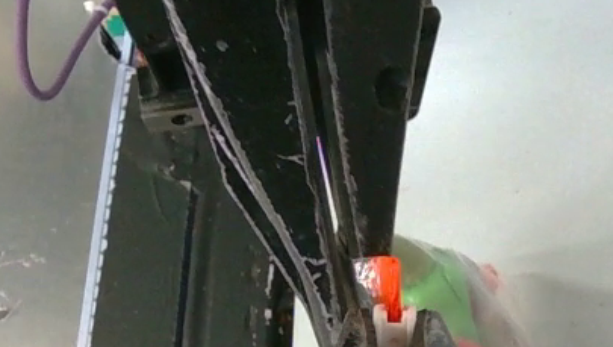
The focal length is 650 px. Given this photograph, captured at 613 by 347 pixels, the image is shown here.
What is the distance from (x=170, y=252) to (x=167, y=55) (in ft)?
0.924

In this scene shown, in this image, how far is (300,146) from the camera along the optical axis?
136mm

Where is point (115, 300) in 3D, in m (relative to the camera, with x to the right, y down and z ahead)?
(-0.122, 0.084, 0.438)

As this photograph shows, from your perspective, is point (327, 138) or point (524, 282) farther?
point (524, 282)

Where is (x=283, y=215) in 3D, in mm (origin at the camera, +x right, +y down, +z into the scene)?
(-4, 9, 142)

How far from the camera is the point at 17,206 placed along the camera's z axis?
0.490 m

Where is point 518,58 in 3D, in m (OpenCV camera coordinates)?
(0.144, -0.078, 0.435)

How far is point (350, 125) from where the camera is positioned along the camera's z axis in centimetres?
13.5

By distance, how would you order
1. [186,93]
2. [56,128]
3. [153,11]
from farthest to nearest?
[56,128]
[186,93]
[153,11]

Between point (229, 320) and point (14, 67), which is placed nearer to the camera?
point (229, 320)

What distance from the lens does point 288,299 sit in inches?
16.27

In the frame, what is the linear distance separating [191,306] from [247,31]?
1.069ft

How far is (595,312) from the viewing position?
1.165 ft

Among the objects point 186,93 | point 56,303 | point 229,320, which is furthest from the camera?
point 56,303

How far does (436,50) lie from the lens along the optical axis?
1.490 feet

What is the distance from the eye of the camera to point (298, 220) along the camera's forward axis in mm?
142

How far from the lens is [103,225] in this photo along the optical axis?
46.5 centimetres

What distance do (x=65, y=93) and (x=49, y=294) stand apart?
154mm

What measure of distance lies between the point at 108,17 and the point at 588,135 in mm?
368

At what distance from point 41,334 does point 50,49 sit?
0.222m

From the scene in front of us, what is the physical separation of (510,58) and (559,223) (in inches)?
4.80

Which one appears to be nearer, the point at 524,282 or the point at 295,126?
the point at 295,126

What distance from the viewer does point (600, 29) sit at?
0.427 metres
